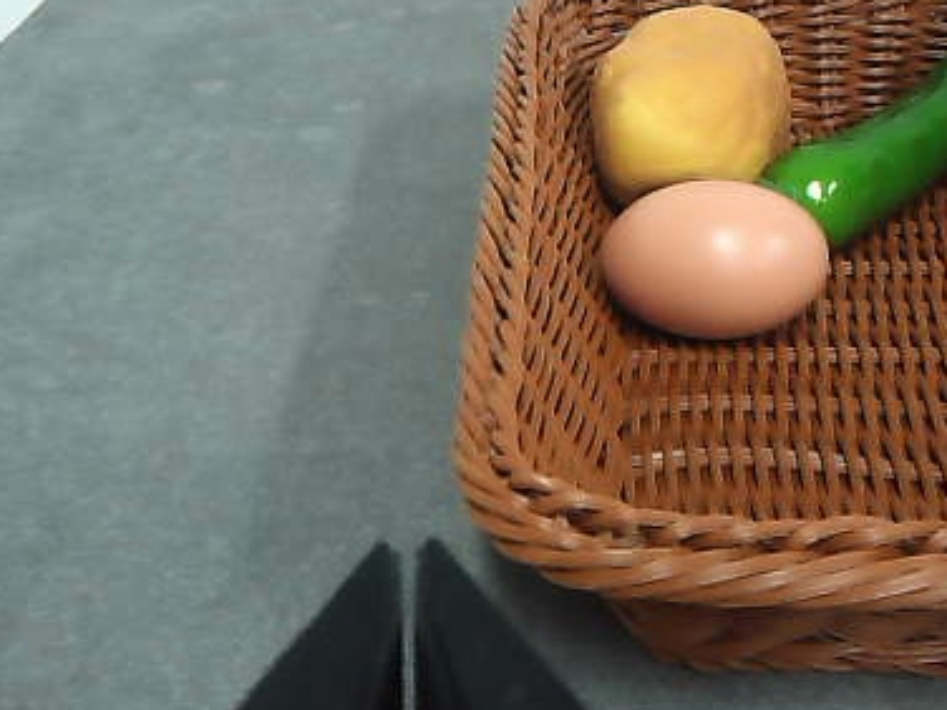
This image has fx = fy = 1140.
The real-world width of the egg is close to 4 centimeters.
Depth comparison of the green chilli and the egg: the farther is the green chilli.
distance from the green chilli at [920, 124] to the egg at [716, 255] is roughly 10 centimeters
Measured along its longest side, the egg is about 6 centimeters.
